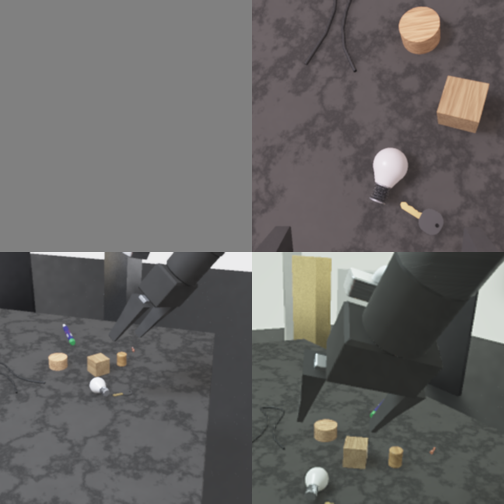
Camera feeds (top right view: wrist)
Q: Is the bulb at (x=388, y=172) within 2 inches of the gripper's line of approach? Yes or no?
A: yes
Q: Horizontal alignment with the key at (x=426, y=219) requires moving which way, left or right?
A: right
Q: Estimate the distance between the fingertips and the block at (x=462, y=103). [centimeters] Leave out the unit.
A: 15.9
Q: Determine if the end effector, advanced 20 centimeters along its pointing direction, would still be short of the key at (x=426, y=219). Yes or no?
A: no
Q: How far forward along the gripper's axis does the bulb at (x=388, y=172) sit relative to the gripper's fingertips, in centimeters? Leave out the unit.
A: 12.0
